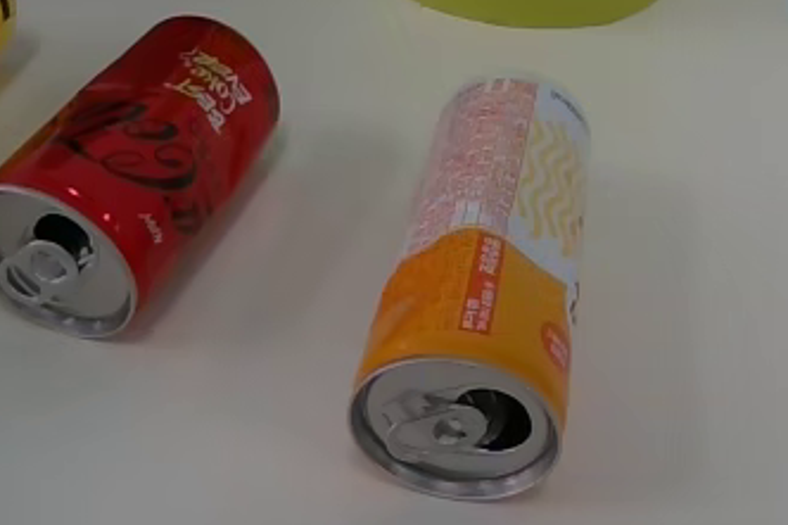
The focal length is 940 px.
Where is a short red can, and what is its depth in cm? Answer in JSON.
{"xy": [84, 224], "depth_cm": 24.2}
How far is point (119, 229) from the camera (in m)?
0.247
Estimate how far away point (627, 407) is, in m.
0.270
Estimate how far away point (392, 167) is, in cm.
34.1
